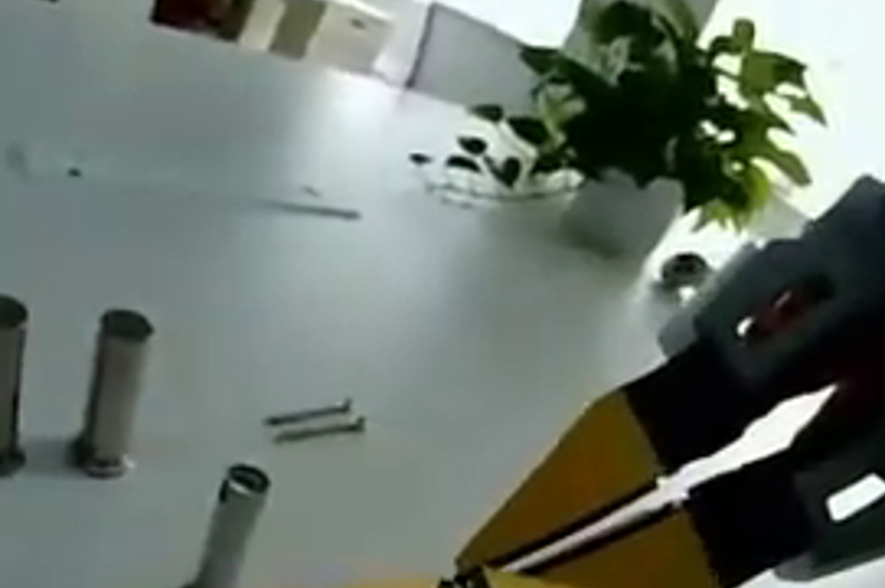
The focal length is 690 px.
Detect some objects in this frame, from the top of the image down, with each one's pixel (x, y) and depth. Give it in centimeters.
1. white chair: [462, 60], 177.5 cm
2. metal cylinder: [102, 445], 23.1 cm

